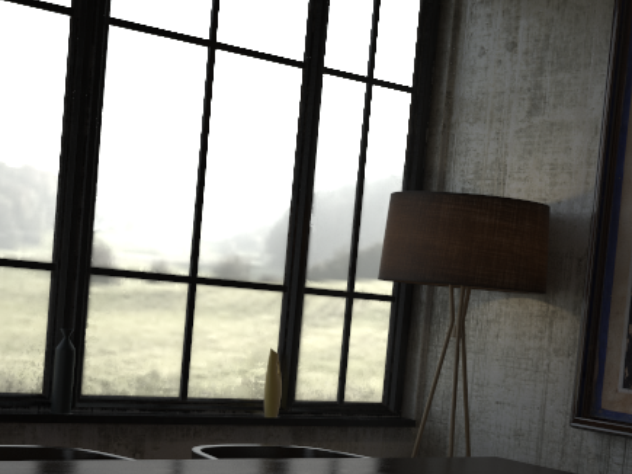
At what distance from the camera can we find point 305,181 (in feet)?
20.0

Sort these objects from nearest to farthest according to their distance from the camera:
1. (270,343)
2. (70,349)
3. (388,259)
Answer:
(70,349)
(388,259)
(270,343)

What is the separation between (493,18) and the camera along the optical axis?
252 inches

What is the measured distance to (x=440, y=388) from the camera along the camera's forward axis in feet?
21.0

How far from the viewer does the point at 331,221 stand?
20.5ft

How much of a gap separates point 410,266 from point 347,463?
1260 mm

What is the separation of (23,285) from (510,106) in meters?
2.46

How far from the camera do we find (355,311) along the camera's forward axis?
6345mm

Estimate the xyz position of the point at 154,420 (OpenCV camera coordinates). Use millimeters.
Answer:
(-693, 786, 5479)

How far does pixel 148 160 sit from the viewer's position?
563 centimetres

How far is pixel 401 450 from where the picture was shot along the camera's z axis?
21.1 feet

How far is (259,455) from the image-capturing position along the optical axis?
16.0ft

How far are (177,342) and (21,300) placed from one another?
78 centimetres

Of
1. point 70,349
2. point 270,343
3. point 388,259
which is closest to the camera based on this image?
point 70,349

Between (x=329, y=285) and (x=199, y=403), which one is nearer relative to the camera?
(x=199, y=403)

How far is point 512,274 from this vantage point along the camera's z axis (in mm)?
5451

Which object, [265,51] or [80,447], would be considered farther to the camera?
[265,51]

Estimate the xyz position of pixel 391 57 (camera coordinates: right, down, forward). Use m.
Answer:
(0.37, -0.87, 6.45)

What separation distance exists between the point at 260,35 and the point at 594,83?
151 centimetres

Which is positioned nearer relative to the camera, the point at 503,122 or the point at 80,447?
the point at 80,447

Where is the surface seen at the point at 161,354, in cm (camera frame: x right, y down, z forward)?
(-68, 52, 567)

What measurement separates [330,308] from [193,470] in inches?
92.9

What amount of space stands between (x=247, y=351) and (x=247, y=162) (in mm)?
863
